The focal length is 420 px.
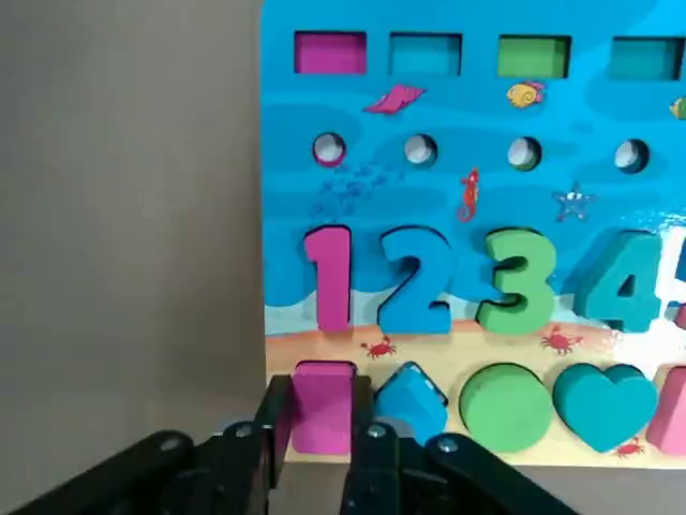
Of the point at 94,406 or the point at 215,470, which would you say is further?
the point at 94,406

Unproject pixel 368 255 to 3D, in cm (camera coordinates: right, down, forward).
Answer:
(0.8, -0.3, 15.1)

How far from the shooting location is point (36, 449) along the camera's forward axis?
17.2cm

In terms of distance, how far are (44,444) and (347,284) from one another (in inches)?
5.71

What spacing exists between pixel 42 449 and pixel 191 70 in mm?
165

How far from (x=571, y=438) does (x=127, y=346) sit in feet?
0.592

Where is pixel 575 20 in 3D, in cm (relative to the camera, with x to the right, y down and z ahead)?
(7.7, -8.1, 13.8)

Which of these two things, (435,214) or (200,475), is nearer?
(200,475)

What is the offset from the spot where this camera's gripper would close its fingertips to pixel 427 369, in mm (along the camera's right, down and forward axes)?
(40, -10, 5)

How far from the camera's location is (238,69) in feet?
0.476

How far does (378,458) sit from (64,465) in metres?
0.153

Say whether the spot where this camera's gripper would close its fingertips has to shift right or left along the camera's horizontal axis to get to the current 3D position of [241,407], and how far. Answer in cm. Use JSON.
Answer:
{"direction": "left", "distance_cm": 3.3}

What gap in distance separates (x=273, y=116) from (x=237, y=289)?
65 mm

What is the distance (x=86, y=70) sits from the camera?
0.478 ft

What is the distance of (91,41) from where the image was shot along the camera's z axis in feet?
0.473

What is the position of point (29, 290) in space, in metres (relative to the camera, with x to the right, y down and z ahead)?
(-0.123, 0.010, 0.160)

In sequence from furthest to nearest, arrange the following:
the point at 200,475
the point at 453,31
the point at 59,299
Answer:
the point at 59,299, the point at 453,31, the point at 200,475

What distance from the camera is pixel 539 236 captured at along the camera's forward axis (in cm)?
14.4

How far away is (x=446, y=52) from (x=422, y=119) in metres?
0.025

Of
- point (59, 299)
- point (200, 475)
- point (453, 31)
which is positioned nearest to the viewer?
point (200, 475)

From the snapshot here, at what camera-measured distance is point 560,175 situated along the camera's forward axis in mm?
146

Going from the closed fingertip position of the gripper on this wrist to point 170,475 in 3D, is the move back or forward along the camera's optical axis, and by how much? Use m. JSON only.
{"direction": "back", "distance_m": 0.057}

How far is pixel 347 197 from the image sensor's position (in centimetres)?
14.8

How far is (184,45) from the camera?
0.144m

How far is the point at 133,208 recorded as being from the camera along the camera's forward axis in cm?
15.4

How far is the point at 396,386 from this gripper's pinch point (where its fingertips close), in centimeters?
2.8

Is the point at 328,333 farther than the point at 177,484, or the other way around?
the point at 328,333
